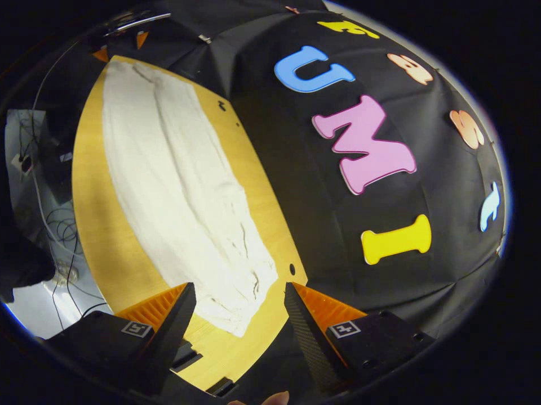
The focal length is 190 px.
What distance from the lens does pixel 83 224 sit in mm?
144

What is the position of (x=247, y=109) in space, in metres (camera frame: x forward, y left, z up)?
(0.852, 0.099, 0.567)

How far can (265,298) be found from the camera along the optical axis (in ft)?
1.510

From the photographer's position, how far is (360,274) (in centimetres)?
77.2

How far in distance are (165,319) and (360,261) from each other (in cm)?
89.7

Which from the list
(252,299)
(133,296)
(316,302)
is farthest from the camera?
(252,299)

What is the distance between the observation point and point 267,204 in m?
0.755

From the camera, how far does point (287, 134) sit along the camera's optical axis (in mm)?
810

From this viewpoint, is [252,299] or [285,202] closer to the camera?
[252,299]

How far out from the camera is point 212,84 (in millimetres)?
730

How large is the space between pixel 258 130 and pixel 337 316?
3.048 feet

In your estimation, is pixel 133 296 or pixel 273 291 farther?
pixel 273 291

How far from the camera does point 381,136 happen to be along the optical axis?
0.619 metres

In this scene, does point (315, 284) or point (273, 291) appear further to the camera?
point (315, 284)

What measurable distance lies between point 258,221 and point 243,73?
0.935 metres

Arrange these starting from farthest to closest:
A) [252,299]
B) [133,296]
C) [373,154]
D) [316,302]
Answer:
[373,154] > [252,299] > [133,296] > [316,302]

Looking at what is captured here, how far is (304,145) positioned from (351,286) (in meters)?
0.841

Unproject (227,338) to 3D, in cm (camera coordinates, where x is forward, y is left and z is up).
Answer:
(27.3, 7.3, -33.2)

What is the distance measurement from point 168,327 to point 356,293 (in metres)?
1.026

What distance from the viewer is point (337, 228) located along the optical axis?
80.1 centimetres

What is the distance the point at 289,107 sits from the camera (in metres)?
0.761

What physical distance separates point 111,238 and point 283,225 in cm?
72.4

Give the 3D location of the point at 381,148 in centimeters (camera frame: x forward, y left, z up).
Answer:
(63.2, -48.1, 25.3)
